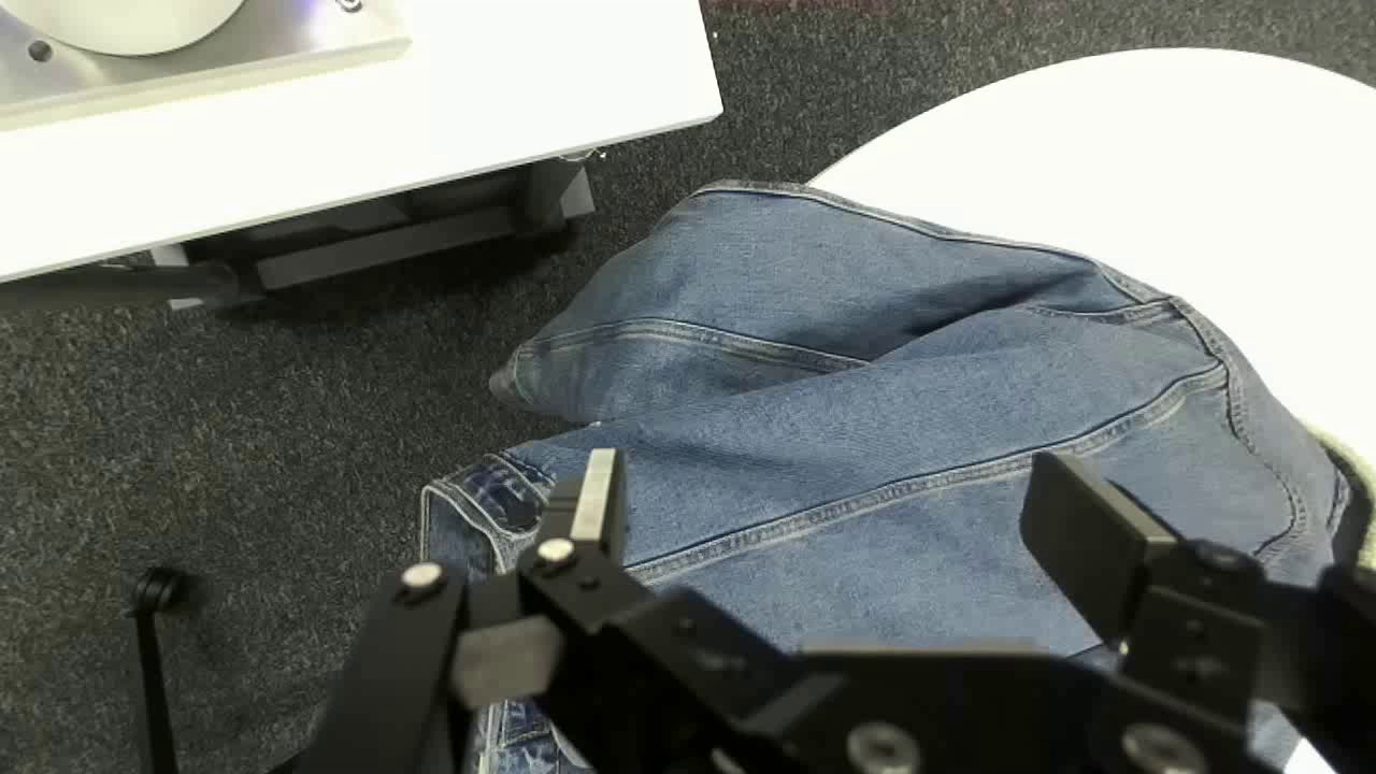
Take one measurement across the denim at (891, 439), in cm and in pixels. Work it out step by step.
True span ≈ 64.2 cm
Edges: (513, 354), (1330, 538)
Span in the image = √((1330 − 513)² + (538 − 354)²) = 837 px
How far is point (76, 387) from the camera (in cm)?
108.1
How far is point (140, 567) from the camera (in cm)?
113.0
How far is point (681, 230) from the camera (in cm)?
51.4
